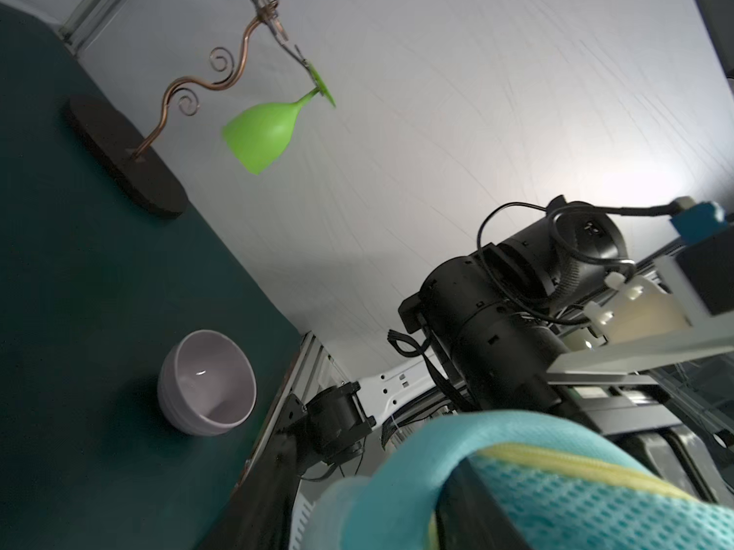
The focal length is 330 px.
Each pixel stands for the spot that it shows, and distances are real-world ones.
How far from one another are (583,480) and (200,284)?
0.57 m

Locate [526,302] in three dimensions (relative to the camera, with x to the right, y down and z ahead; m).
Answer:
(0.101, 0.016, 0.212)

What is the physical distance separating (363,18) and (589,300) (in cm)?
61.7

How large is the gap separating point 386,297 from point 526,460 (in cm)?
67.6

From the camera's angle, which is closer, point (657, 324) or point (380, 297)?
point (657, 324)

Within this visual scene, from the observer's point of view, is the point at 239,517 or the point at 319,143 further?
the point at 319,143

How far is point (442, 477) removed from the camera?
7.4 centimetres

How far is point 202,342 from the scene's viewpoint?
0.40 metres

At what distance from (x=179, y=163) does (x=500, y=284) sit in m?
0.69

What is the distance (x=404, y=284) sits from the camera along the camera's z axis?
2.422 ft

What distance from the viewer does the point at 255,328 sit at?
0.60m

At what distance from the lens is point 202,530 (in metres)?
0.34

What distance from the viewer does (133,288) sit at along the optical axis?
0.42m

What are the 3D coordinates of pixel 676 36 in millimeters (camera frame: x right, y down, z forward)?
(555, -400, 591)

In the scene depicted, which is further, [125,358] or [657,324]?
[125,358]

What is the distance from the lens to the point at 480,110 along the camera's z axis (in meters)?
0.63

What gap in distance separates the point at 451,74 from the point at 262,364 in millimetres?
604

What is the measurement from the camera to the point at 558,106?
629mm

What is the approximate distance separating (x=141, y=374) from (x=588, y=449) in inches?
16.93

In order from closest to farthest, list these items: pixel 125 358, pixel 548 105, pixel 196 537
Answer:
pixel 196 537 < pixel 125 358 < pixel 548 105

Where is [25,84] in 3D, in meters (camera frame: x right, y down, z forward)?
(-0.476, -0.248, 0.446)

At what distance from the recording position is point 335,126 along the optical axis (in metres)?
0.65

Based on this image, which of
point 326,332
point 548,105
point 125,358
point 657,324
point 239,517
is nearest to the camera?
point 239,517
